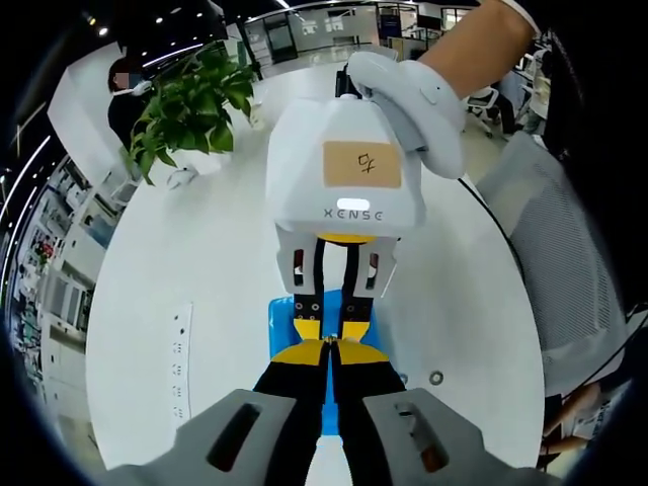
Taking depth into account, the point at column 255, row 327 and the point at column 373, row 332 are 16.9 cm apart.
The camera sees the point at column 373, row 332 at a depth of 22.9 cm.
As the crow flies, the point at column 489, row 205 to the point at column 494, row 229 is 7.6 cm.
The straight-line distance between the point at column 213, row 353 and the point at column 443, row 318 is 34.4 cm.
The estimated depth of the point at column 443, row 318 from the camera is 24.6 cm.
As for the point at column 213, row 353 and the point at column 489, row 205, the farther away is the point at column 489, row 205.
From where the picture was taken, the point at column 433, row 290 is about 27.0 cm away.
